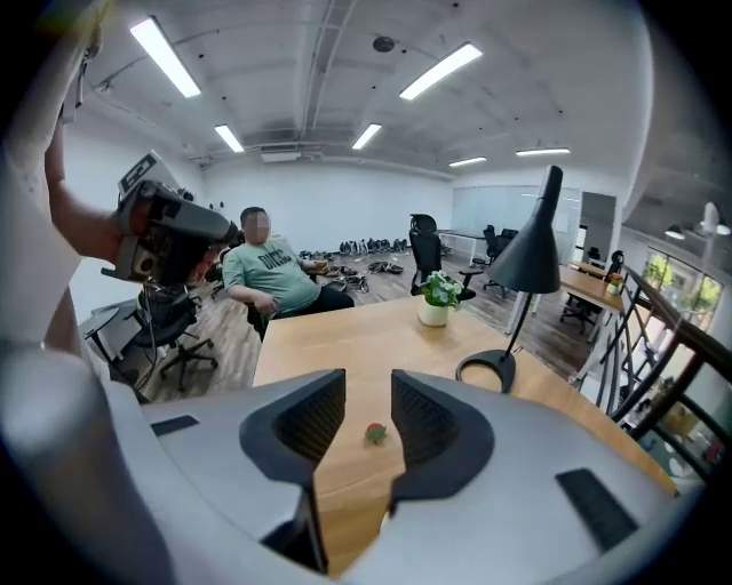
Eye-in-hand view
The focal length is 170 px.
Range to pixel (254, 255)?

0.98 m

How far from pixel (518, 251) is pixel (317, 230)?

5.16 m

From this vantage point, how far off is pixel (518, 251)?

0.25 m

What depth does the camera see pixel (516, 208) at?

3.59 m

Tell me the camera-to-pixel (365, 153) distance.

4.16 m

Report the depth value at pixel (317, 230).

4.81 m

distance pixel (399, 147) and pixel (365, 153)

1.15 m

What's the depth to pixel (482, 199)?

4.50 m

